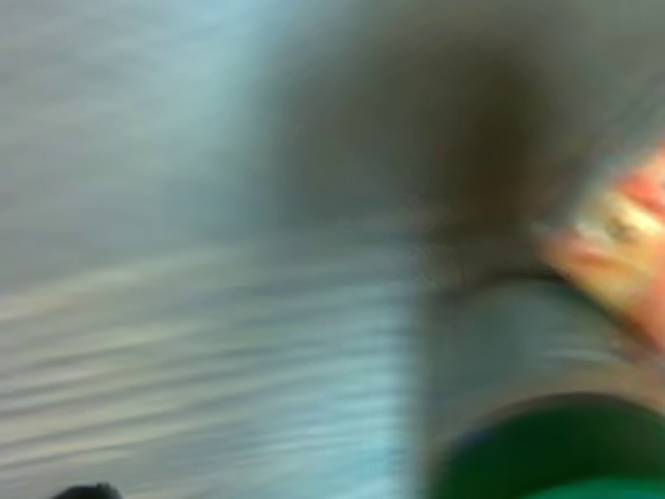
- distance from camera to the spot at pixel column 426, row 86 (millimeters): 173
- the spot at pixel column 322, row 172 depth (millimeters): 183
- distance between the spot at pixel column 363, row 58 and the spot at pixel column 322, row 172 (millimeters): 29
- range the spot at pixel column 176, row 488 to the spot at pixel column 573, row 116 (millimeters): 151
